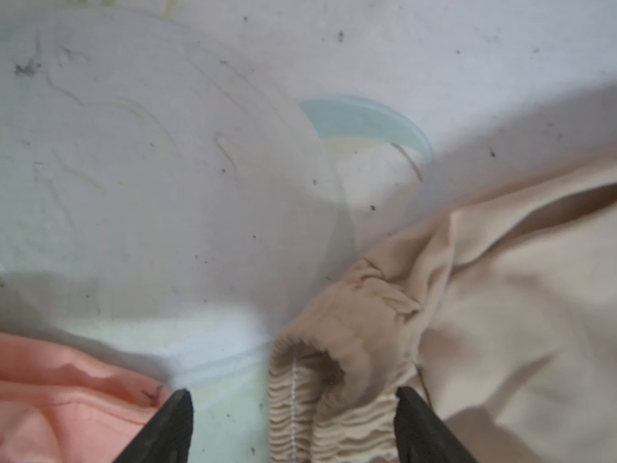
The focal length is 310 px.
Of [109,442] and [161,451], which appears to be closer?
[161,451]

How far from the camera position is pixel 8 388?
101 millimetres

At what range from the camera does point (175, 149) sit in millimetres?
115

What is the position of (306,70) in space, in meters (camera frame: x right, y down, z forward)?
(-0.001, -0.057, 0.118)

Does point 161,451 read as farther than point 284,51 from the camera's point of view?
No

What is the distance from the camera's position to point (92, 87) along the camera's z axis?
0.364 ft

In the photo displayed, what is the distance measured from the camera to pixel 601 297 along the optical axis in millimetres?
114

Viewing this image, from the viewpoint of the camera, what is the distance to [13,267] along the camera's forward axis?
11.2cm

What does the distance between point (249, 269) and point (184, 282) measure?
1.00 inches

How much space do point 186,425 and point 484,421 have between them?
0.343 feet

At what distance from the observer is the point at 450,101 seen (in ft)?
0.410

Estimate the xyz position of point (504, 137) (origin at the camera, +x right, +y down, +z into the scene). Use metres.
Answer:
(0.078, -0.035, 0.128)

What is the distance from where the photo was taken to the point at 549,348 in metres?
0.112

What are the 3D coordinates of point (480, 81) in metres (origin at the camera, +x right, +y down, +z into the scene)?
(0.068, -0.055, 0.126)

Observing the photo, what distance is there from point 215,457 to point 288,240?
0.088 meters

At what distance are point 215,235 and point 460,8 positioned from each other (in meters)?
0.125

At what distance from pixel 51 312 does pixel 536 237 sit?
0.178 meters

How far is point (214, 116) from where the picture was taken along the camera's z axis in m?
0.116

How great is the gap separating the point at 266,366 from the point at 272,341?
0.010 metres

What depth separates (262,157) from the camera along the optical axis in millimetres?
119

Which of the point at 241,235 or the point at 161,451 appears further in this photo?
the point at 241,235
